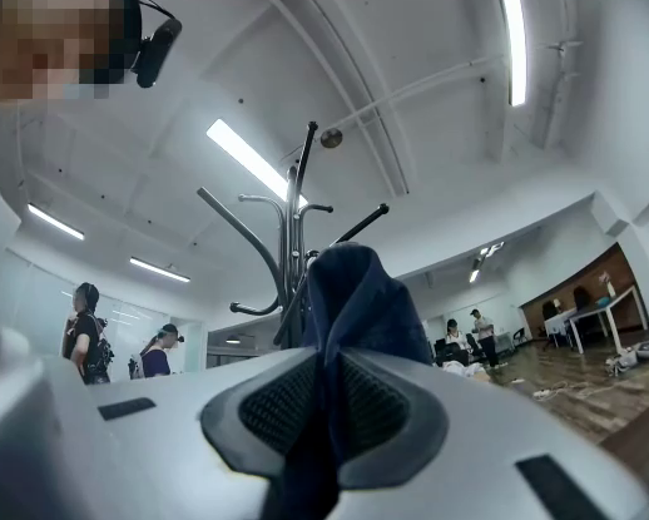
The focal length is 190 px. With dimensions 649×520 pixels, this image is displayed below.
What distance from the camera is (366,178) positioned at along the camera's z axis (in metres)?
2.549

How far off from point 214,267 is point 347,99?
440.8 centimetres

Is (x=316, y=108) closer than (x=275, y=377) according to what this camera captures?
No

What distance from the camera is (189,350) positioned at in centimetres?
406.0

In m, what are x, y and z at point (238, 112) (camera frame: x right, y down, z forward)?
(-0.972, -1.661, 1.705)

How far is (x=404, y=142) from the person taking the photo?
6.742 ft

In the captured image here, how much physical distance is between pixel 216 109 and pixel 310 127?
2.245m

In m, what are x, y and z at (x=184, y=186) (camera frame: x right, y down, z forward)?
(-2.123, -1.116, 2.395)

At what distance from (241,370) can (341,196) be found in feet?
9.585

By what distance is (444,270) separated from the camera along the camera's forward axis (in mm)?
4591

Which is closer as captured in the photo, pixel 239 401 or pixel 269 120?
pixel 239 401

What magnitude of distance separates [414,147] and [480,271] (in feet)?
13.057

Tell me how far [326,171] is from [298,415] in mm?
2675

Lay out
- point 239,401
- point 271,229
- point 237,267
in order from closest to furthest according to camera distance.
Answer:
point 239,401 → point 271,229 → point 237,267

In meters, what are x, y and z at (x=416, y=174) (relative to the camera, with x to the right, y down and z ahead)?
(1.357, -1.259, 2.491)

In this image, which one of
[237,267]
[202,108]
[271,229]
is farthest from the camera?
[237,267]

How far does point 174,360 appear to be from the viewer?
3.716m

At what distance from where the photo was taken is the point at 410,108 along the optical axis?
1.675 m

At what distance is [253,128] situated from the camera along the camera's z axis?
1892 millimetres

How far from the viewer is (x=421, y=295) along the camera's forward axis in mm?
4789

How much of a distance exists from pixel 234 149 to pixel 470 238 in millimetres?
2818

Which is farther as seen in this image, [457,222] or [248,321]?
[248,321]

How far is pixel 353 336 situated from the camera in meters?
0.109
